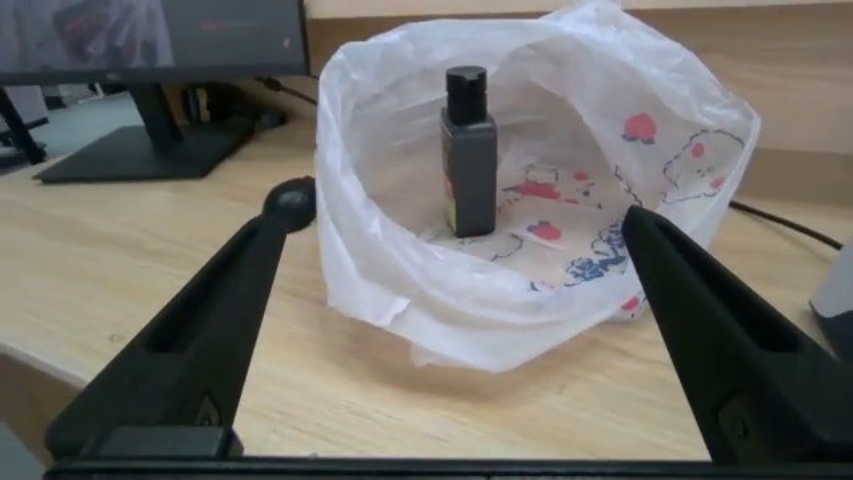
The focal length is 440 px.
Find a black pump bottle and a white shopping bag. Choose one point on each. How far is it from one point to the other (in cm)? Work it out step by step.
Black pump bottle: at (468, 154), depth ≈ 34.6 cm
White shopping bag: at (533, 287), depth ≈ 30.6 cm
Difference across the image ≈ 11.0 cm
Depth difference = 34.6 - 30.6 = 4.0 cm
Total distance = √(difference across the image² + depth difference²) = √(11.0² + 4.0²) = 11.7 cm
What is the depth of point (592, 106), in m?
0.391
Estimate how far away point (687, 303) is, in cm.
9.4
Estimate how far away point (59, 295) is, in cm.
36.5
